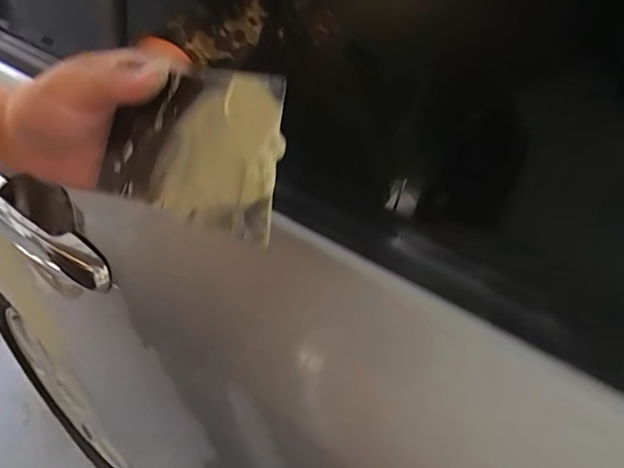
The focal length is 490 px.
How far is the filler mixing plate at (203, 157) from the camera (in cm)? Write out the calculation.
Edge pixels: (104, 157), (283, 157)
Physical span: about 9.2 cm
Span in the image = 283 - 104 = 179 px
Distance from the camera = focal length * physical span / span in the image = 490 * 9.2 / 179 = 25.2 cm
